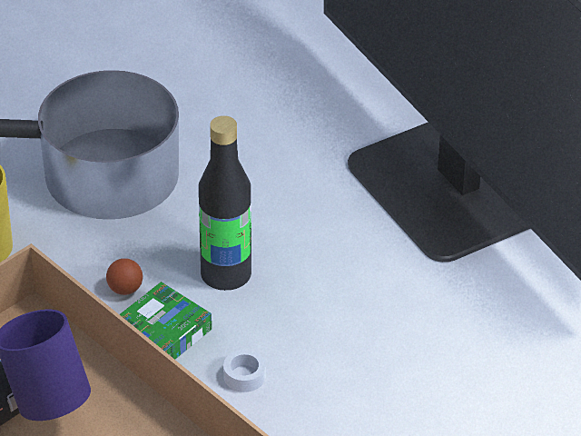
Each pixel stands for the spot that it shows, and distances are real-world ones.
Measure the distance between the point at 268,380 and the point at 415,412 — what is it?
170mm

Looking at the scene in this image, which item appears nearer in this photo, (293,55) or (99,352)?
(99,352)

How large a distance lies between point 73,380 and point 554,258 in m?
0.63

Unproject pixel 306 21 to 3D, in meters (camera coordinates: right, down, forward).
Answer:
(0.021, -0.262, 2.972)

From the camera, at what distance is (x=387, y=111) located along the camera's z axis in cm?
284.0

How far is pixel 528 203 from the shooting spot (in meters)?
2.55

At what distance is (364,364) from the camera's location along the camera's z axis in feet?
8.27

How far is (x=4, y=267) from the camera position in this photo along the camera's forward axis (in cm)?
253.2

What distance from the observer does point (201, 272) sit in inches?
103.09

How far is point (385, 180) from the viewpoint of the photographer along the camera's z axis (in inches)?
107.50

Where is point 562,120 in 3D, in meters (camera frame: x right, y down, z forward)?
(0.295, -0.106, 2.415)

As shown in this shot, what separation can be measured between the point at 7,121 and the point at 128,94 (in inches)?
6.84

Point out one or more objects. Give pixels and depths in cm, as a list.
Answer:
- pot (106,133): 279.9 cm

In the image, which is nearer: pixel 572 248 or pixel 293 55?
pixel 572 248

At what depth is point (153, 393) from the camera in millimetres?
2482

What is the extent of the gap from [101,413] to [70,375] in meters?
0.12

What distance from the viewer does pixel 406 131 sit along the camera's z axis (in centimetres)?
279.7

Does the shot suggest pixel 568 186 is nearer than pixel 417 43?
Yes
